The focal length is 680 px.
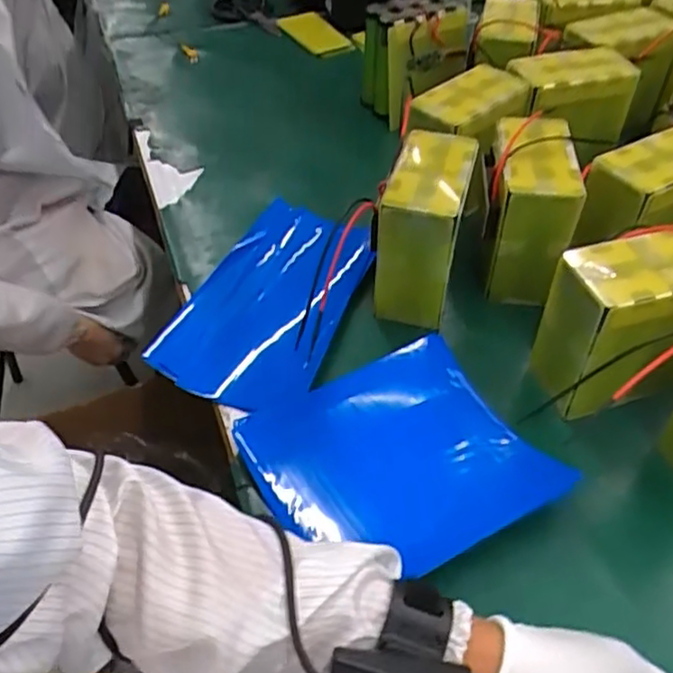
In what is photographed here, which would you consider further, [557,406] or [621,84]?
[621,84]

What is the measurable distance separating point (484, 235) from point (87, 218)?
621 mm

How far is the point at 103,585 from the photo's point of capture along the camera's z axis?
1.062ft

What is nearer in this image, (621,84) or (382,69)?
(621,84)

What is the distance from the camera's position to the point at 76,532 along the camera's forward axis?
30.1 centimetres

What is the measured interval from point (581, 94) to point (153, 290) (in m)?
0.646

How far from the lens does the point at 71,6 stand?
4.601ft

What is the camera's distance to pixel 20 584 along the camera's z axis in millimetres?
272

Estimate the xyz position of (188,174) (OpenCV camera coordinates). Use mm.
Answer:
(-190, -207, 871)

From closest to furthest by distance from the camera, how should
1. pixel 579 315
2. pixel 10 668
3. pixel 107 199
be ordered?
pixel 10 668
pixel 579 315
pixel 107 199

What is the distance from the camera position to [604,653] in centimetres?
36.8

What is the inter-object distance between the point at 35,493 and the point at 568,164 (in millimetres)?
564

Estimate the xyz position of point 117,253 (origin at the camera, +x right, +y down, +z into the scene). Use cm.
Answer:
(-32.5, -12.4, 101.1)

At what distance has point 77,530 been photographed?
0.988ft

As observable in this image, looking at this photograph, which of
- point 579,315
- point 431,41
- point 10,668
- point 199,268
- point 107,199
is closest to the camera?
point 10,668

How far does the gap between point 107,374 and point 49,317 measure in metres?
0.352

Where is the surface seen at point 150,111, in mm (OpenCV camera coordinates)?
(-266, -321, 970)

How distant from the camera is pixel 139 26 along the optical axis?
112.5 centimetres

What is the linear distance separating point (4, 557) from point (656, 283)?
19.81 inches

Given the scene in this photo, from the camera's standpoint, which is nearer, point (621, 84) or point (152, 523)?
point (152, 523)

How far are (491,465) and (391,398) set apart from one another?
0.324ft

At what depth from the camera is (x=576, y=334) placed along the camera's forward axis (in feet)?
1.866

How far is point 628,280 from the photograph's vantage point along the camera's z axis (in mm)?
554
